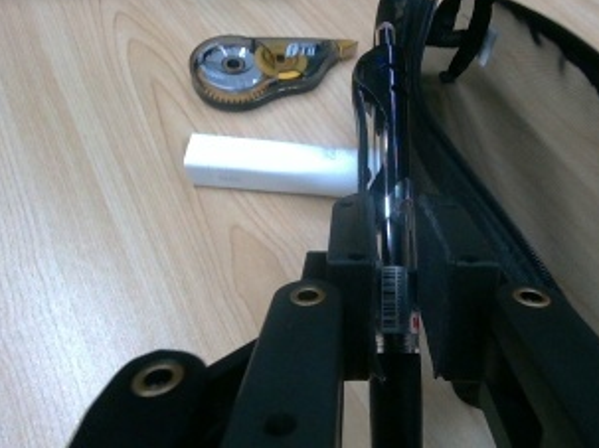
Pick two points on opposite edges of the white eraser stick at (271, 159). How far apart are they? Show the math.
Real span ≈ 2.6 cm
Endpoints: (268, 193), (273, 140)
Span in pixels = √((273 − 268)² + (193 − 140)²) = 53 px
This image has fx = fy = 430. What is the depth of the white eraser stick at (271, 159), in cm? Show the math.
Distance from the camera = focal length × real span / span in pixels = 430 × 2.6 / 53 = 21.1 cm
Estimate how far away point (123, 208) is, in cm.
20.2
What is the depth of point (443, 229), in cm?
8.7
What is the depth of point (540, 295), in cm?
7.2
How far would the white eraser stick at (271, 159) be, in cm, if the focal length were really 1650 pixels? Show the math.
Distance from the camera = focal length × real span / span in pixels = 1650 × 2.6 / 53 = 80.9 cm
